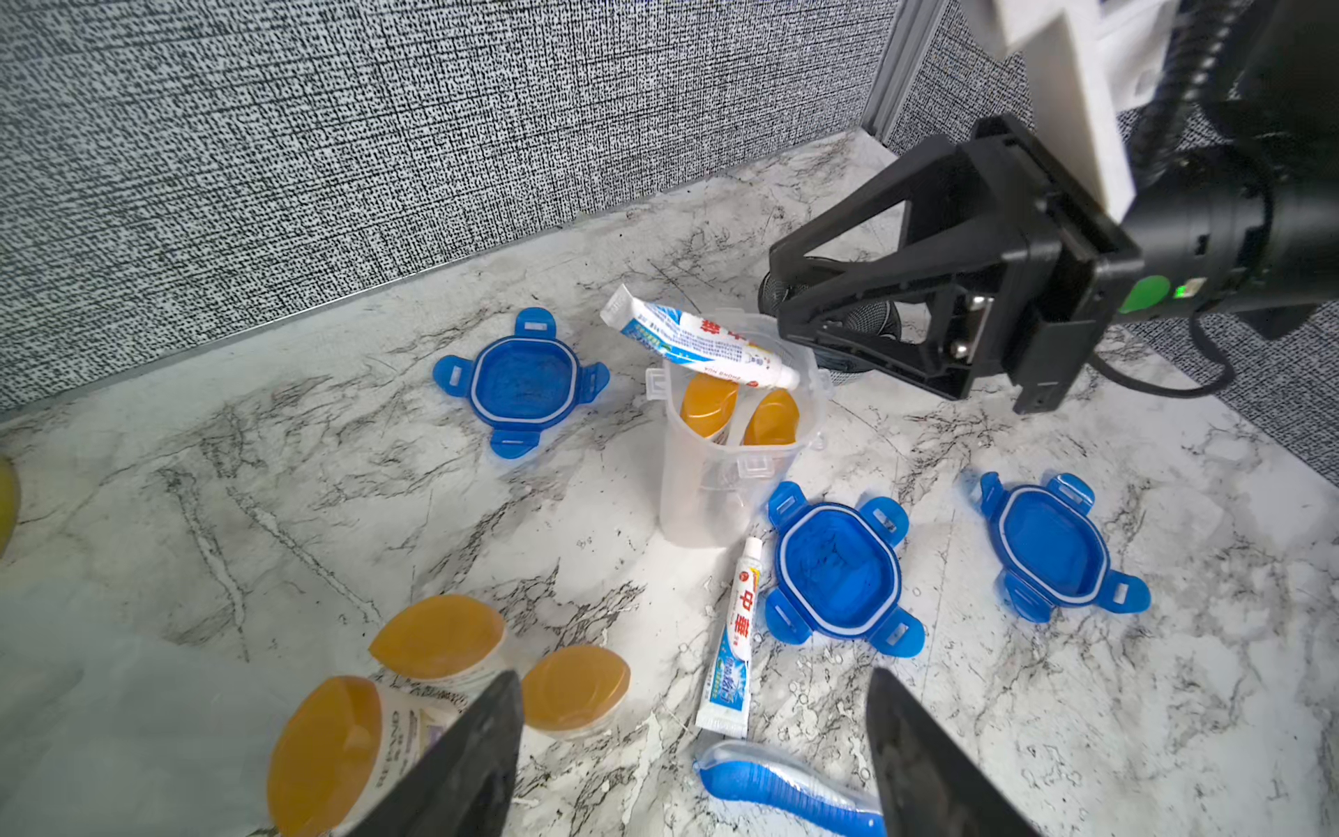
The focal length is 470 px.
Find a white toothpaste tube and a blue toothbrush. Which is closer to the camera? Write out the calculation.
White toothpaste tube: at (699, 341), depth: about 20.7 cm
Blue toothbrush: at (783, 790), depth: about 24.0 cm
Compare the depths: 20.7 < 24.0
Answer: white toothpaste tube
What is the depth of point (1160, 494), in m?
0.383
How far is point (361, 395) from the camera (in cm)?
33.1
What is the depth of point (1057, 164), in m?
0.157
